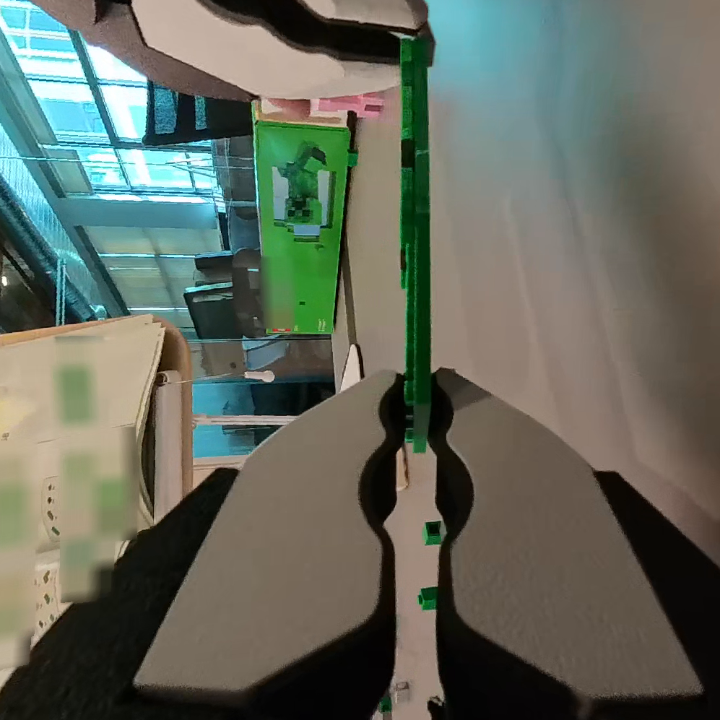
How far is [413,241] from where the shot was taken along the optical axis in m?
0.126

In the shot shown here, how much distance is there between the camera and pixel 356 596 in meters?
0.072

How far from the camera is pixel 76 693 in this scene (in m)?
0.063

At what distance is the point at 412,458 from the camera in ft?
1.074

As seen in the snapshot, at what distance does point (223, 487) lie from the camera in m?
0.093

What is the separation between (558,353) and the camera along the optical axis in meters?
0.155

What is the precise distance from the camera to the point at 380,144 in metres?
0.393

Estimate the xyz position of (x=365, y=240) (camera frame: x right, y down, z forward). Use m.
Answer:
(0.008, -0.088, 0.461)

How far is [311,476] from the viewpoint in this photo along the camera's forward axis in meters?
0.094

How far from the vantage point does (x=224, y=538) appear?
83 mm
